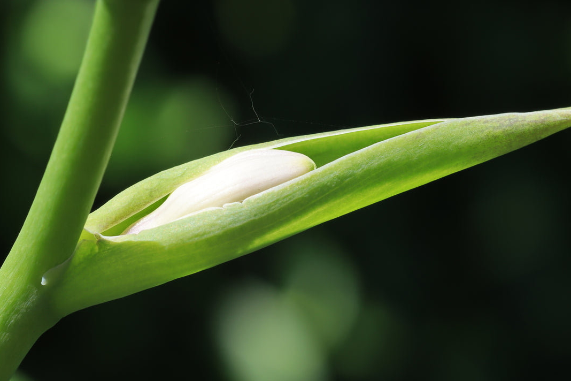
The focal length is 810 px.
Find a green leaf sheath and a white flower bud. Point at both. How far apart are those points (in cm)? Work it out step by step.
Green leaf sheath: pixel (288, 203), depth ≈ 10.7 cm
White flower bud: pixel (228, 184), depth ≈ 11.3 cm
Difference in the image plane ≈ 0.9 cm
Depth difference = 11.3 − 10.7 = 0.6 cm
Total distance = √(difference in the image plane² + depth difference²) = √(0.9² + 0.6²) = 1.1 cm
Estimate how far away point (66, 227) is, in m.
0.094
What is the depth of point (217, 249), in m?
0.104
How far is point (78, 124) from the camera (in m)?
0.087
